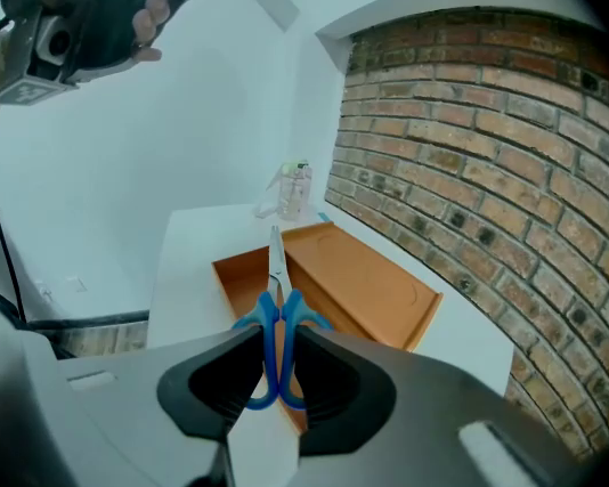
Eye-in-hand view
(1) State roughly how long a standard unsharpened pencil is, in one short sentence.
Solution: A standard unsharpened pencil is about 19 centimetres (7.5 inches) long.
(2) what depth is the spot at (154, 130) at
In inches, please.
Solution: 13.2
(3) How far from the camera would you say the spot at (261, 233) is? In inches, please.
Solution: 17.1
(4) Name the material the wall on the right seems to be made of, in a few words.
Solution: Bricks and mortar
(5) Depth estimate for the box at (364, 279), please. In inches, please.
Solution: 9.5
(6) Distance of the spot at (128, 252) relative to the box at (364, 279)? In inches, please.
Solution: 31.4
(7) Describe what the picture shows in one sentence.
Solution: A gripper with black fingertips holds a pair of blue-handled scissors above an open orange-brown box on a white table, with a curved-looking brick wall to the right and part of a hand holding a dark device at the upper left.
